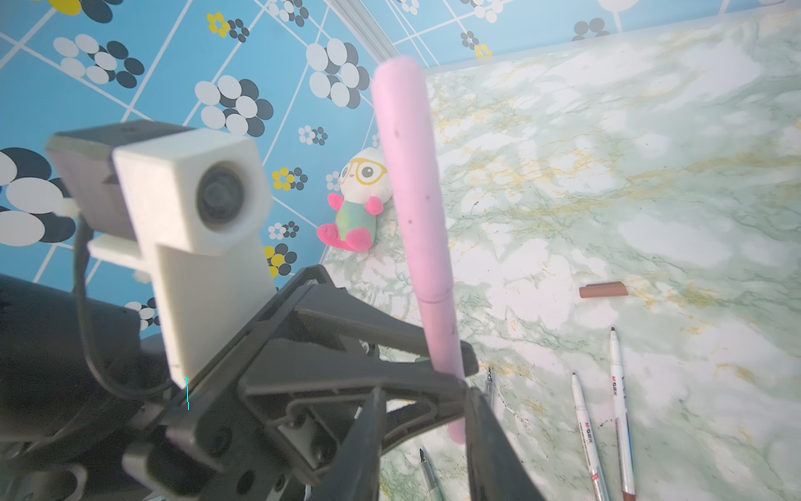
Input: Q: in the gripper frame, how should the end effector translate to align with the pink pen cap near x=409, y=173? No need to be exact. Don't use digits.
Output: Left by zero centimetres, up by seven centimetres
